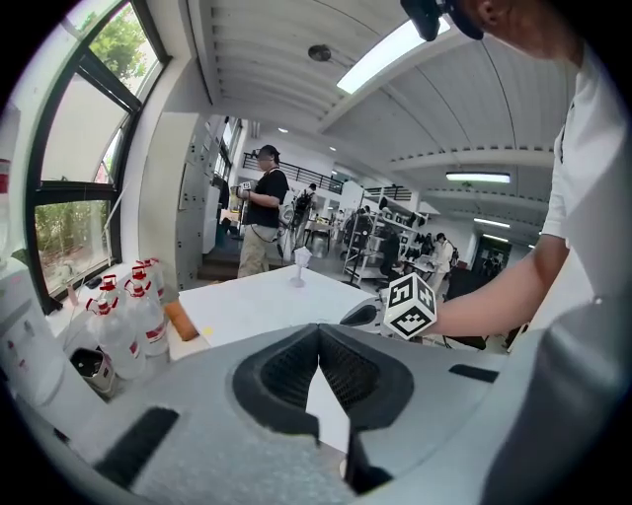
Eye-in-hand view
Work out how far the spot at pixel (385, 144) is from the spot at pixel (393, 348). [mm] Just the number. 3585
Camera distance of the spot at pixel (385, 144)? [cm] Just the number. 249.8
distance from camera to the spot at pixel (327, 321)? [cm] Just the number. 48.8
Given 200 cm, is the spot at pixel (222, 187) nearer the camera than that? no
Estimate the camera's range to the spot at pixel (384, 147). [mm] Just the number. 2615
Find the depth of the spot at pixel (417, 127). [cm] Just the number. 169.4
